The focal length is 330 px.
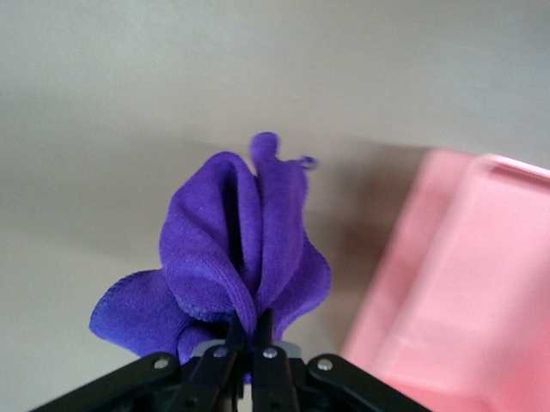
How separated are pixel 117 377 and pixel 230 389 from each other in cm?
3.6

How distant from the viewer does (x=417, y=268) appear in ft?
1.216

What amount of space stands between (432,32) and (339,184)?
16.7 centimetres

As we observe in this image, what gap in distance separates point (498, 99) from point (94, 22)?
39.4 centimetres

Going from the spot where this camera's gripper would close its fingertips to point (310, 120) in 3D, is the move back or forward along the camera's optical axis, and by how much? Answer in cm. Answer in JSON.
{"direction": "forward", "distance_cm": 16.9}

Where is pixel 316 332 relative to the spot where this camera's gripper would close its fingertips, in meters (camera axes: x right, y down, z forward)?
(0.060, 0.098, 0.253)

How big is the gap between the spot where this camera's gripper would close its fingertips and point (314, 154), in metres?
0.219

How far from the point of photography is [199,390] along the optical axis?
9.1 cm

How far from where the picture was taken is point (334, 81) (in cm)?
32.0

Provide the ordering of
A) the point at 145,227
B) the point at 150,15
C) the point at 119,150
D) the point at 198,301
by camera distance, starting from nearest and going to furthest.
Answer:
the point at 198,301 < the point at 150,15 < the point at 119,150 < the point at 145,227

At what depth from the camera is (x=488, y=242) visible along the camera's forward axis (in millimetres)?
373

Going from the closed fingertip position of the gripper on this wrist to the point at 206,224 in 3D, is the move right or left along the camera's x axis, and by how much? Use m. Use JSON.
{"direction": "left", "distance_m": 0.022}

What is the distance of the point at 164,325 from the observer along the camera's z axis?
148 mm

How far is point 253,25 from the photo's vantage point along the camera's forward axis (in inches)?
12.02

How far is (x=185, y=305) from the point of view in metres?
0.143

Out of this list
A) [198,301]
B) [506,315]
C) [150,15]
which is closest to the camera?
[198,301]

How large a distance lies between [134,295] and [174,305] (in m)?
0.023

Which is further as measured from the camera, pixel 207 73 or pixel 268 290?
pixel 207 73

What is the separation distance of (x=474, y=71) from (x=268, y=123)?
0.672 feet

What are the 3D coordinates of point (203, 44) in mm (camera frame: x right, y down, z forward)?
(-69, -154, 311)

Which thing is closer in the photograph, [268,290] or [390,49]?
[268,290]

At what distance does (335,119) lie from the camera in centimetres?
33.3

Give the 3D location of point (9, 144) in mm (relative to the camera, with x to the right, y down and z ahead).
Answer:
(-278, -65, 342)

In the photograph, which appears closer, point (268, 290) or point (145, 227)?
point (268, 290)

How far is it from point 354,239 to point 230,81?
21.3cm

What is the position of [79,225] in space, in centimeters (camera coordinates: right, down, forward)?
(-22.2, 2.0, 37.1)

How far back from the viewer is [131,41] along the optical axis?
0.310 meters
